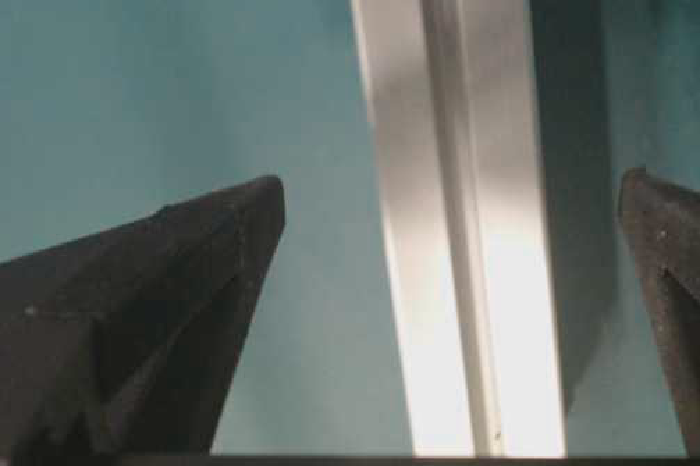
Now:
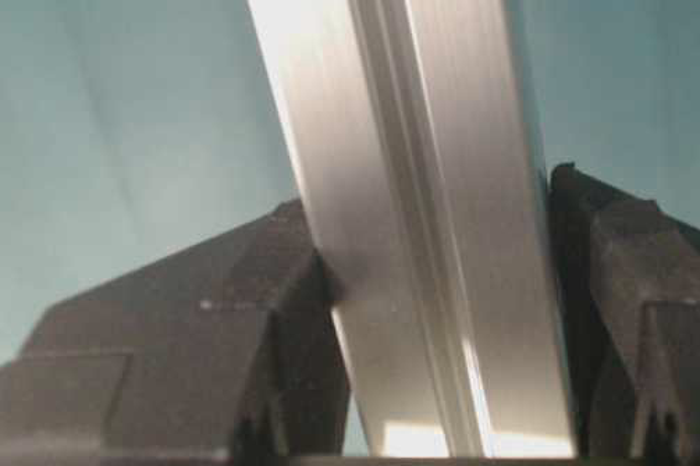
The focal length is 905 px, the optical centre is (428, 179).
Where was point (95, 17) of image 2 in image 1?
out of view
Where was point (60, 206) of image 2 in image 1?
out of view
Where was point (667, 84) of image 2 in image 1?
out of view
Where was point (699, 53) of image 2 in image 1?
out of view
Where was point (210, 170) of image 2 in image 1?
hidden
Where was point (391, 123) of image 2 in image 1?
moved
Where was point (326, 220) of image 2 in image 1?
moved
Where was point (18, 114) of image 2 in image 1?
out of view
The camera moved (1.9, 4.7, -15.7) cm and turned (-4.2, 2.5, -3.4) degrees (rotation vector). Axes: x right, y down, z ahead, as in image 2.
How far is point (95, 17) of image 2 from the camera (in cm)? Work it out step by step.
In image 1: out of view, so can't triangulate
Depth ≈ 36.8 cm
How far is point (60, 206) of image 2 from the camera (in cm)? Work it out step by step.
In image 1: out of view, so can't triangulate
Depth ≈ 40.0 cm
